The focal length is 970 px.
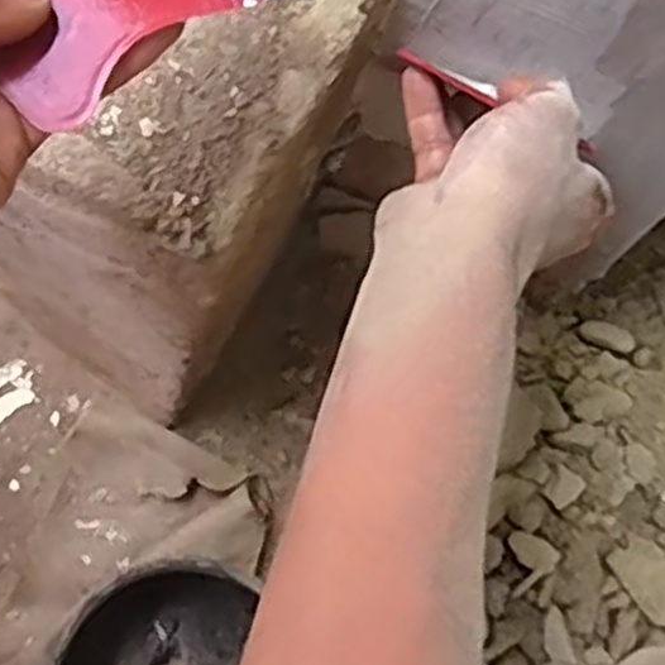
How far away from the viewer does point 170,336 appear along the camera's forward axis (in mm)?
522

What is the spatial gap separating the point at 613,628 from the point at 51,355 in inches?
16.37

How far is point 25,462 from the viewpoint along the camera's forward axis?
0.670m

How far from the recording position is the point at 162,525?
682 mm

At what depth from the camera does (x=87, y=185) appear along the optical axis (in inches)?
16.57

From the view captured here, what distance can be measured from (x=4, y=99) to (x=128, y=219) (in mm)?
157

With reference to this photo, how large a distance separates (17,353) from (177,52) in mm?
320

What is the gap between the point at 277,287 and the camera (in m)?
0.743

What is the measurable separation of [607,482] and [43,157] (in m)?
0.478

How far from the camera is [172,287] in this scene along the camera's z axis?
460 millimetres

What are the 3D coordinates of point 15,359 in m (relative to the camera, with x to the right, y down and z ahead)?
(-0.228, 0.021, 0.680)

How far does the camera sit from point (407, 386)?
0.376 metres

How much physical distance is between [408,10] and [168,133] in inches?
6.16

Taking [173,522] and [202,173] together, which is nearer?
[202,173]

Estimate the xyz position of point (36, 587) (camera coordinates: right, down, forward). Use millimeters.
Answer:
(-197, 168, 646)

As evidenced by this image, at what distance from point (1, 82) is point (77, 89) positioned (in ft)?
0.078

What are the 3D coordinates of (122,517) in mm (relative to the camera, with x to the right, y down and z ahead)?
(-147, 127, 678)

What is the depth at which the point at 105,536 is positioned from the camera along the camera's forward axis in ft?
2.203

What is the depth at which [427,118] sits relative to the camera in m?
0.467
